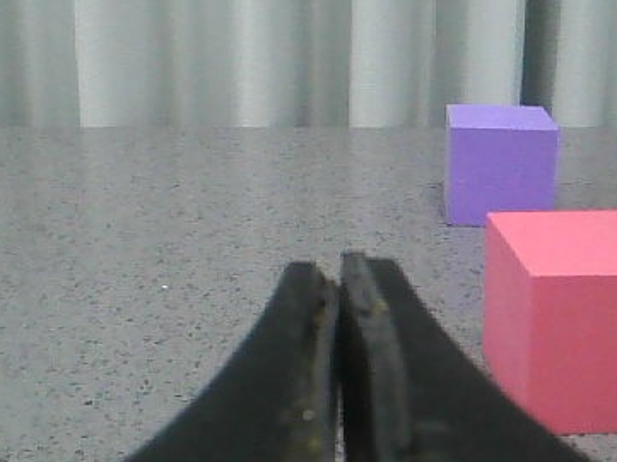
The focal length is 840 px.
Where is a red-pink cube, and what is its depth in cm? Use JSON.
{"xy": [592, 298], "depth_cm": 28.4}
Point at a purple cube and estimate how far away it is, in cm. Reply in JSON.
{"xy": [503, 146], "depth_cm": 47.8}
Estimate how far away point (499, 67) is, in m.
0.71
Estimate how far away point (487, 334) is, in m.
0.34
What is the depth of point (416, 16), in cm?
71.4
